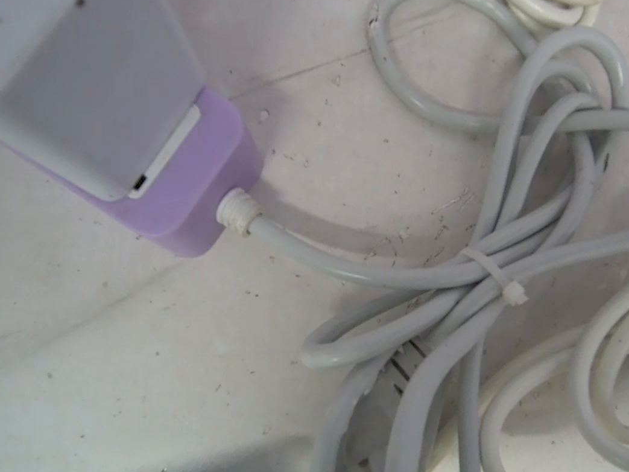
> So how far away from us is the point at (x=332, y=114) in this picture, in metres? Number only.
0.17
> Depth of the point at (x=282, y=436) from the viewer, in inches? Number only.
6
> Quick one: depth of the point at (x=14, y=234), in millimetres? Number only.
163
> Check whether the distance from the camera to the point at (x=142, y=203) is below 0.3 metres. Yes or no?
Yes
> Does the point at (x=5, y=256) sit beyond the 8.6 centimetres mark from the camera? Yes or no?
Yes
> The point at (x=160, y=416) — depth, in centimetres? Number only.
15
